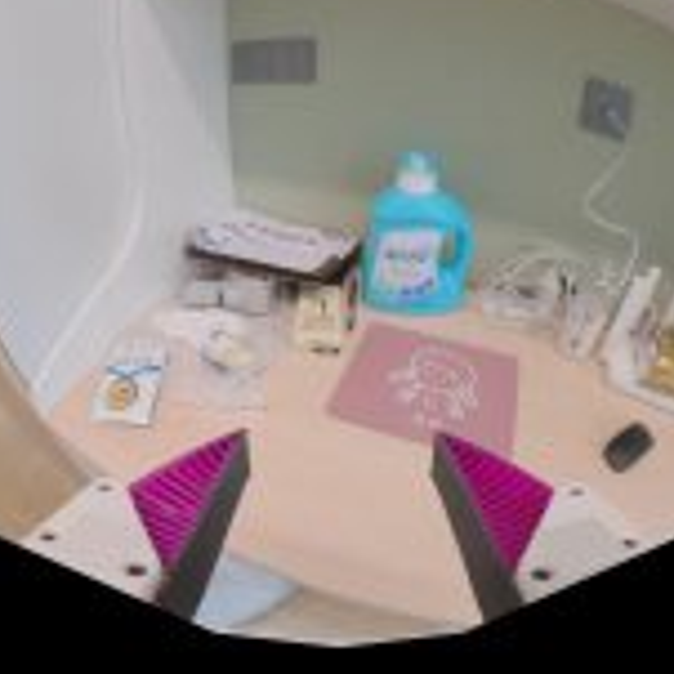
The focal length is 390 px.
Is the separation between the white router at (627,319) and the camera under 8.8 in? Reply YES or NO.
NO.
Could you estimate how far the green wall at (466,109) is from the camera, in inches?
20.9 in.
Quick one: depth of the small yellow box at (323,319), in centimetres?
62.1 cm.
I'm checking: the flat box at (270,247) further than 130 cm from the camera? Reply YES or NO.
NO.
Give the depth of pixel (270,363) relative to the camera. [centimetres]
58.3 cm.
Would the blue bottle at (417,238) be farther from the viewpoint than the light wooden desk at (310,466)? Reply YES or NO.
YES.
